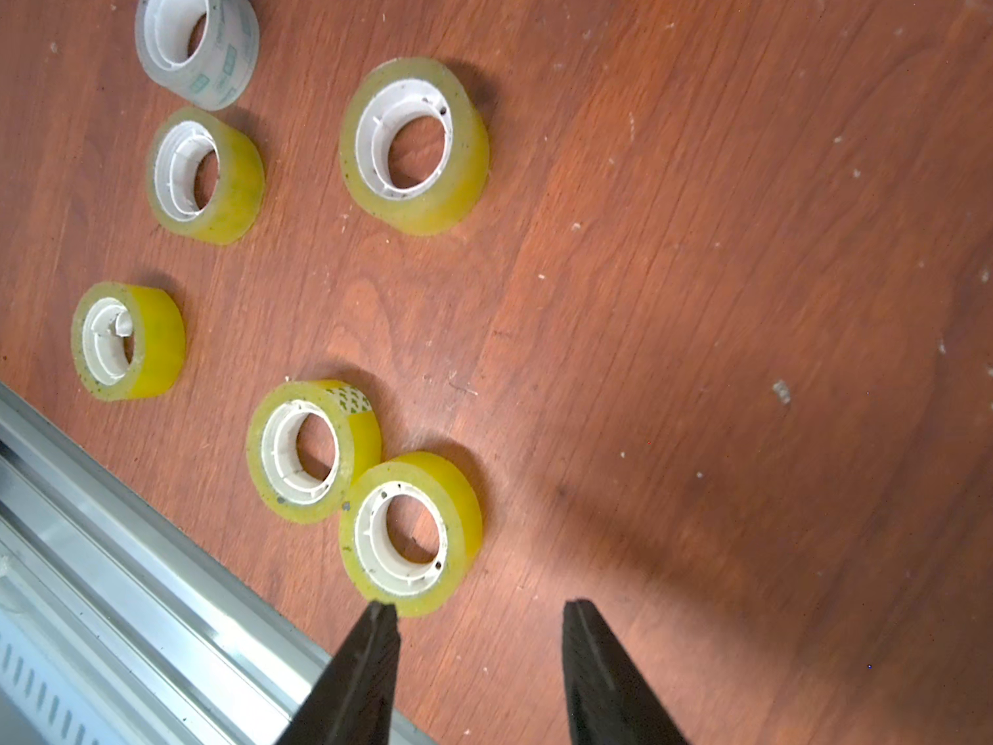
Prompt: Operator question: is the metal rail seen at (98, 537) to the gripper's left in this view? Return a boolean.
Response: True

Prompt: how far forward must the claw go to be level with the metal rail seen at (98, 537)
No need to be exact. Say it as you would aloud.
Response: One hundred one millimetres

